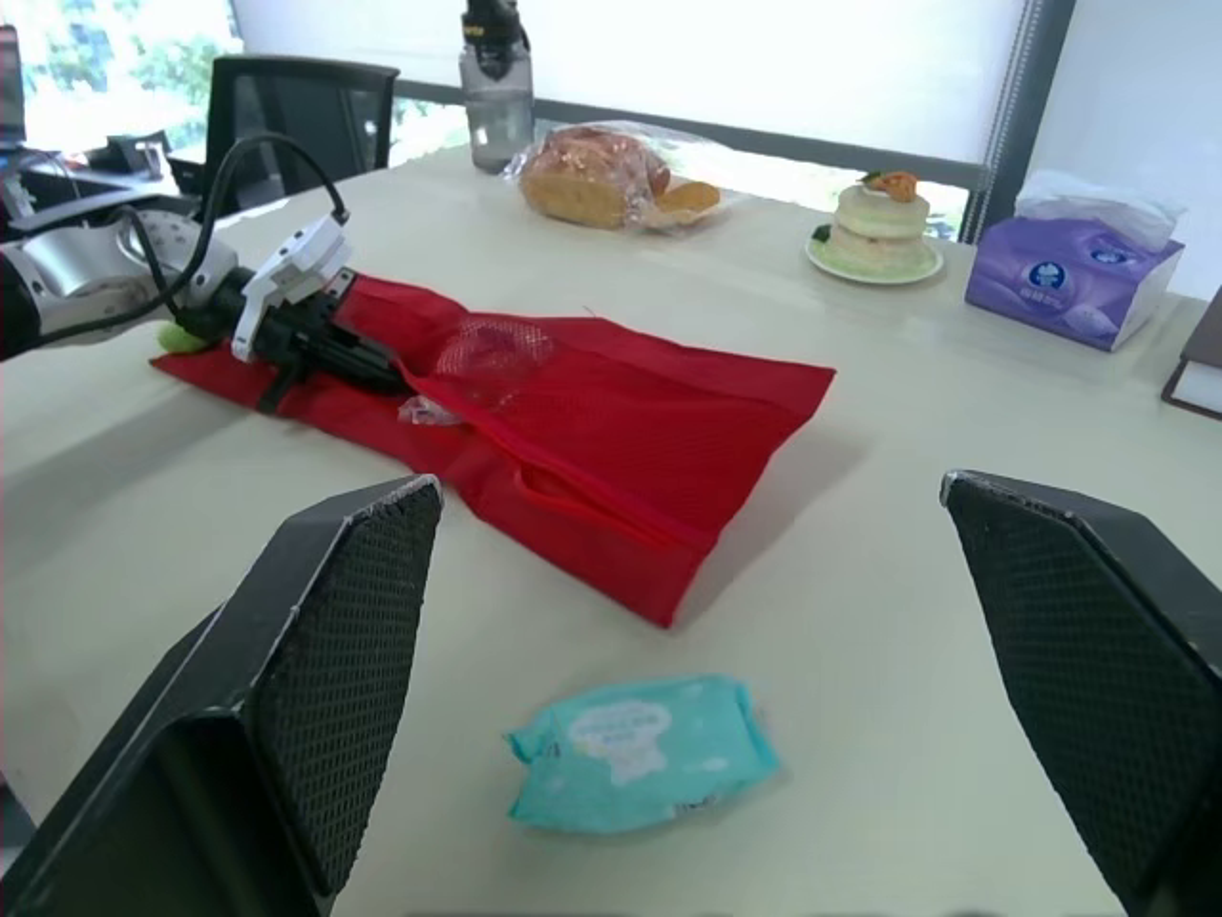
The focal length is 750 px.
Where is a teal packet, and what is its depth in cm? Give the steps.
Location: (634, 755)
Edge pixels: (523, 784), (755, 721)
Size in the image = sqrt((755 - 523)^2 + (784 - 721)^2) = 240 px
Actual size: about 9.3 cm
Depth = focal length * actual size / size in the image = 750 * 9.3 / 240 = 29.1 cm
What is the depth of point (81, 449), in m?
0.474
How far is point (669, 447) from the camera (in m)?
0.423
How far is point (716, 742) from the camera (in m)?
0.284
